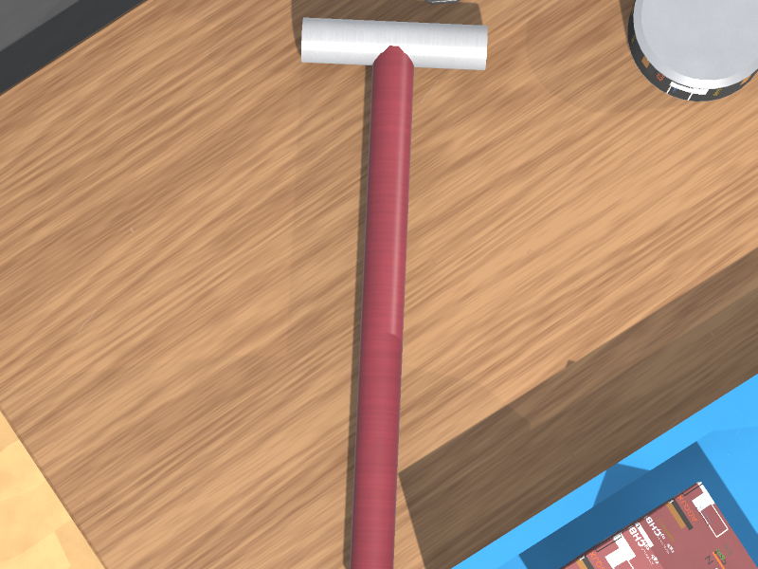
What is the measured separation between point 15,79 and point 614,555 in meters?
0.517

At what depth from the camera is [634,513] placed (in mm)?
1121

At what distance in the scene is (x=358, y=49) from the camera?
1.150m

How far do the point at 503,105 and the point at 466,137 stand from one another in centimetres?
3.0

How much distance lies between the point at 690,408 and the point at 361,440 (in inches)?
7.67

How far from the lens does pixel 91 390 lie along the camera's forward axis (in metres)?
1.135

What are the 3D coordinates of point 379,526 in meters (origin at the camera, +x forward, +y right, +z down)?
(1.096, 0.000, 0.137)

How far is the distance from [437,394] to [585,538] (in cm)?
11.9

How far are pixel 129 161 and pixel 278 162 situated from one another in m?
0.089

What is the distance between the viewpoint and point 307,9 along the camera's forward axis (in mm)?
1179

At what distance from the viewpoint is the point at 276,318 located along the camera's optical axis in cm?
114.4

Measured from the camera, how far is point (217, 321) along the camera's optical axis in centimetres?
114.3

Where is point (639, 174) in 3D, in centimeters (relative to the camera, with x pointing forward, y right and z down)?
(116.2, 15.6, -6.6)

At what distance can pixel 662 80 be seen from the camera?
114.9 centimetres

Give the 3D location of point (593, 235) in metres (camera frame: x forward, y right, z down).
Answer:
(1.154, 0.128, -0.029)

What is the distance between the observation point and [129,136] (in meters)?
1.164

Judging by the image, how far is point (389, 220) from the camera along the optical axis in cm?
112.9

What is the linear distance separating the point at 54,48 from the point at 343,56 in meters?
0.220
